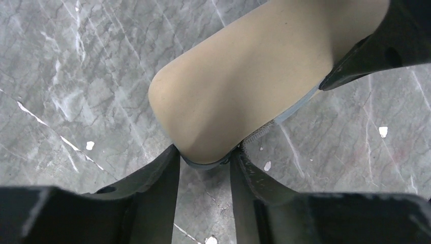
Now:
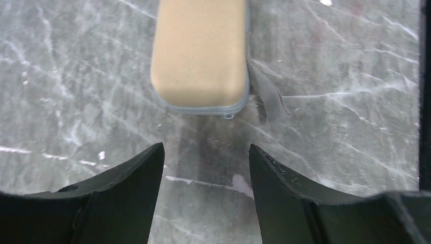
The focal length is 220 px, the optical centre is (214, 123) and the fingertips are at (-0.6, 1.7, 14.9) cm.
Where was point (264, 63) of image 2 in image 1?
[297, 154]
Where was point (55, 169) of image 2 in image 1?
[25, 128]
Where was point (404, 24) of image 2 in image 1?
[420, 193]
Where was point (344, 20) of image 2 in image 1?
[383, 159]
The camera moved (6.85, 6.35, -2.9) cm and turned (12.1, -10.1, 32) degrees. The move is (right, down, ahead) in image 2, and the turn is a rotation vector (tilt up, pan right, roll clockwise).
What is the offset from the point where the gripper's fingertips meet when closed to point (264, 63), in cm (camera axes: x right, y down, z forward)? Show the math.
Same point in image 1: (297, 154)
Lens distortion: small
Corrected for the turn = (297, 154) rotated by (-12.1, 10.1, -32) degrees = (365, 139)
Shift in x = 365 - 264 = 101 px
Pixels from centre = 365 - 214 = 151 px
Depth = (focal length * move right - pixels from centre * move ahead) / shift = (220 * 6.85 - 151 * (-2.9)) / 101 = (1507 - (-437.9)) / 101 = 1944.9 / 101 = 19.3 cm
Right of the camera = (x - centre x) * depth / focal length = (264 - 214) * 19.3 / 220 = 4.4 cm
Down from the camera = (y - centre y) * depth / focal length = (63 - 123) * 19.3 / 220 = -5.3 cm
Offset = (right, down, depth) - fingertips = (4.4, -5.3, 19.3) - (-0.6, 1.7, 14.9) = (5.0, -7.0, 4.4) cm
Is that point where the fingertips would close? no
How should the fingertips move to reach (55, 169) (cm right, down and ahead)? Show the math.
Same point in image 1: (25, 128)
Lens distortion: small
Corrected for the turn = (25, 128) rotated by (-12.1, 10.1, -32) degrees = (113, 256)
Shift in y = 256 - 169 = 87 px
Pixels from centre = 256 - 123 = 133 px
Depth = (focal length * move down - pixels from centre * move ahead) / shift = (220 * 6.35 - 133 * (-2.9)) / 87 = (1397 - (-385.7)) / 87 = 1782.7 / 87 = 20.5 cm
Right of the camera ≈ -15.1 cm
Down from the camera ≈ 4.3 cm
Offset = (right, down, depth) - fingertips = (-15.1, 4.3, 20.5) - (-0.6, 1.7, 14.9) = (-14.5, 2.6, 5.6) cm
Is that point where the fingertips would close? no
